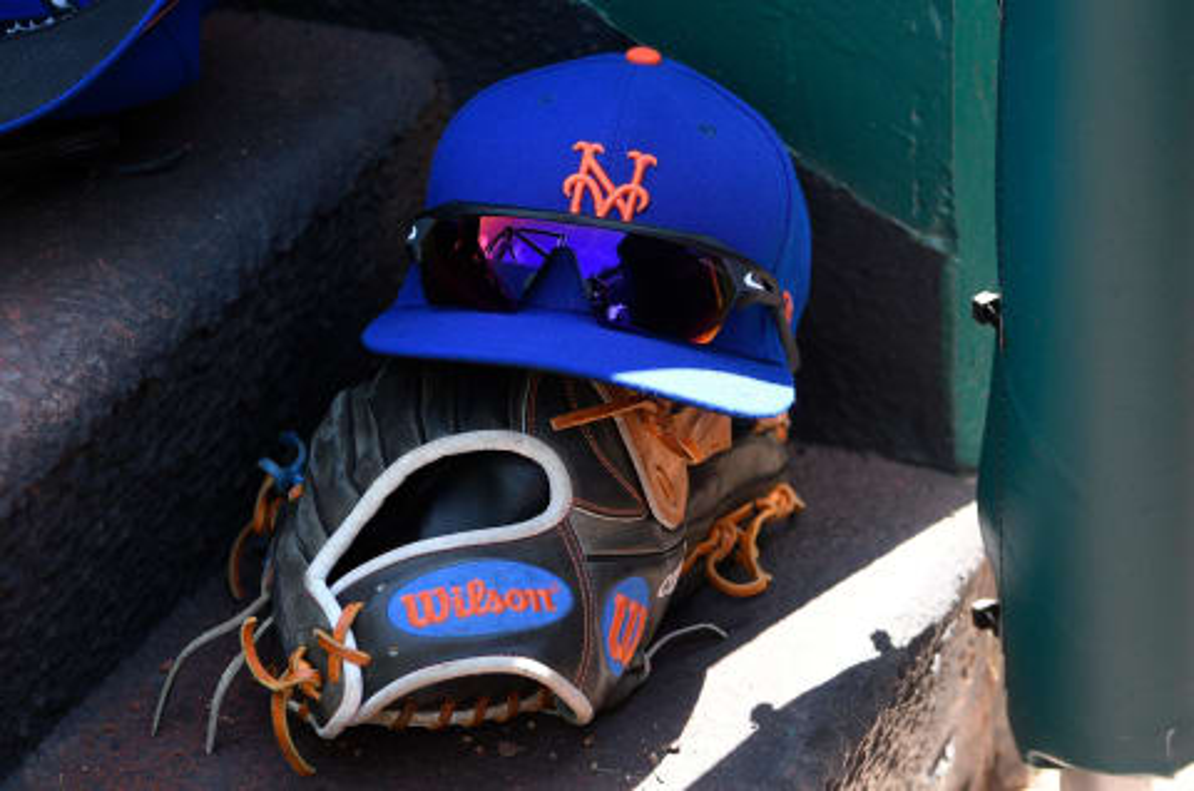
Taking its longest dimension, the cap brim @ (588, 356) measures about 7 inches.
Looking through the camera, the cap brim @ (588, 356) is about 38 inches away.
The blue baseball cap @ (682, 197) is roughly 7 inches across.
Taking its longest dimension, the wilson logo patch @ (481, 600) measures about 3 inches.
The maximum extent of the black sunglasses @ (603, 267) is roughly 7 inches.
